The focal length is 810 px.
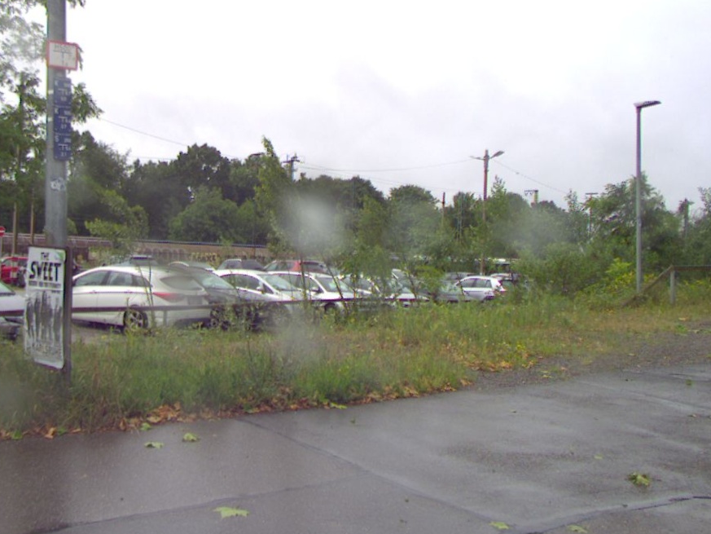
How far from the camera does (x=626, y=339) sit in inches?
501

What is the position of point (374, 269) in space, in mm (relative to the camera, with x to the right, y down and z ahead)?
(410, 62, 22600)

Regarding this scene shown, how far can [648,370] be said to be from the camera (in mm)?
9672

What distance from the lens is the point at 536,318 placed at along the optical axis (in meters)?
15.7

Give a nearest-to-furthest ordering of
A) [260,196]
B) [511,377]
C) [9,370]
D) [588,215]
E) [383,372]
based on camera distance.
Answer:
[9,370]
[383,372]
[511,377]
[260,196]
[588,215]

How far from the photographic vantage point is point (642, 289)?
1861 centimetres

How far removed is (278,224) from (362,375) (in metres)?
13.3

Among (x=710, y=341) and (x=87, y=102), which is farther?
(x=710, y=341)

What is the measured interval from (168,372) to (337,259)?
17005 millimetres

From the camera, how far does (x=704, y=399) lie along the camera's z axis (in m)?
8.31

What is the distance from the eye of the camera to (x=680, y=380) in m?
9.30

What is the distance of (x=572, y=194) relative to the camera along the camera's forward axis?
30782 millimetres

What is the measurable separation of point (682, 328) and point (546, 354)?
4960mm

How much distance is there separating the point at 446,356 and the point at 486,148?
39.7m

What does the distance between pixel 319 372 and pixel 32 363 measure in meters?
2.60

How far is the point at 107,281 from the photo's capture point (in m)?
18.0

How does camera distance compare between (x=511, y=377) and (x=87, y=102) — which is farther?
(x=511, y=377)

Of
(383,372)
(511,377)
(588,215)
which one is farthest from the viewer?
(588,215)

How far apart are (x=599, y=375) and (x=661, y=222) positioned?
2495cm

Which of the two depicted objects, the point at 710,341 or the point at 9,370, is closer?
the point at 9,370

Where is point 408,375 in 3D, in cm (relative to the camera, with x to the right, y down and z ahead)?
(47, 99, 796)

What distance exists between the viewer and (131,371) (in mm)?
7020

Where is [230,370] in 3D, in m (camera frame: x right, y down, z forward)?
(-1.07, 0.85, 6.82)
